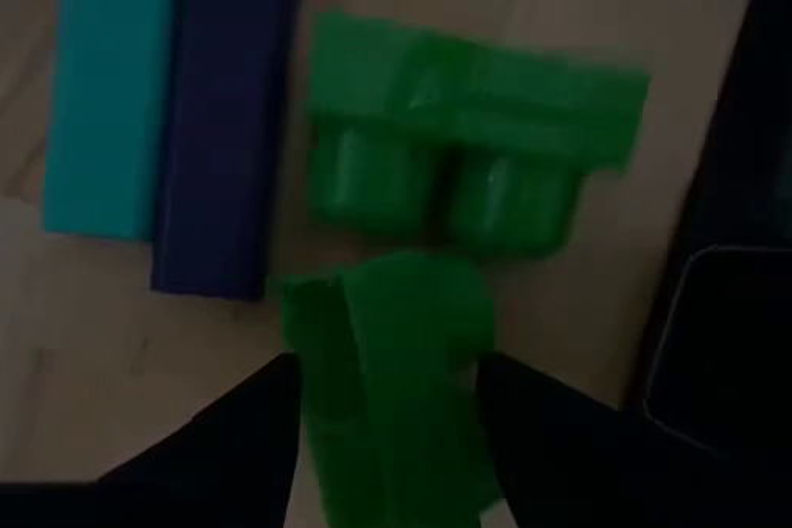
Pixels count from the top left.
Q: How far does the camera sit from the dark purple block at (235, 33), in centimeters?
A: That's 10.9 cm.
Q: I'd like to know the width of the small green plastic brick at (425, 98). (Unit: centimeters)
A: About 3.6 cm across.
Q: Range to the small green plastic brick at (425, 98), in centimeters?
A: The small green plastic brick at (425, 98) sits about 9.4 cm away.
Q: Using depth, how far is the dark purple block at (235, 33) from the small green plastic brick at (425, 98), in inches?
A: Around 1.8 in.
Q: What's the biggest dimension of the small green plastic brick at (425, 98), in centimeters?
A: Around 5.8 cm long.
